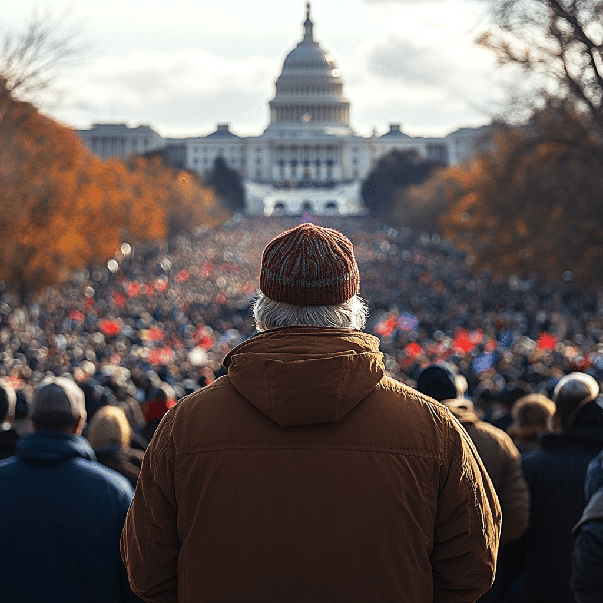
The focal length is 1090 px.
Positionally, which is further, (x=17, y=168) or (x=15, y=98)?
(x=17, y=168)

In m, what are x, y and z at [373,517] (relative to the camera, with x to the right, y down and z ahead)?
(0.17, 0.52, 2.63)

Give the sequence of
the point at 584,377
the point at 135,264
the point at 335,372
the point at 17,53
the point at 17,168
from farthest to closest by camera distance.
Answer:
the point at 135,264 > the point at 17,168 > the point at 17,53 > the point at 584,377 > the point at 335,372

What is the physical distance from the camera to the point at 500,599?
570 centimetres

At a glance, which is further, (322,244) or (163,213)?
(163,213)

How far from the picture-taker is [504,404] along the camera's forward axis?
854cm

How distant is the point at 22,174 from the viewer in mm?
28922

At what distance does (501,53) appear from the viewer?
66.3ft

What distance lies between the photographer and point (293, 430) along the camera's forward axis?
2650 millimetres

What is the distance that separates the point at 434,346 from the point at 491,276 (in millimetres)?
28676

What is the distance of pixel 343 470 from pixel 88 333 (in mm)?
27793

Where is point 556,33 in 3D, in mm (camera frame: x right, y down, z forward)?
(4286, -4504, 18312)

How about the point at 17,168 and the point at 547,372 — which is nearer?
the point at 547,372

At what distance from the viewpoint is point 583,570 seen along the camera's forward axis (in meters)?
3.45

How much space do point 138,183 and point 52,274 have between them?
117 ft

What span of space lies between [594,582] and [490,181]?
29592 millimetres

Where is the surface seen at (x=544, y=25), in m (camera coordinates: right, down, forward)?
(4.14, -4.70, 18.55)

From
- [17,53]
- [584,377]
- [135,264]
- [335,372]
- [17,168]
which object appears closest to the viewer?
[335,372]

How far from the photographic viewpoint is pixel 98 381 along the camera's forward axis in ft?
44.3

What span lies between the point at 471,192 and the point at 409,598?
45.1 m

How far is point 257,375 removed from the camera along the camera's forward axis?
263 centimetres

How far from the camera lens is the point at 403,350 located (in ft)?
73.2

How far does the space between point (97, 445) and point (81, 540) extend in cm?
152
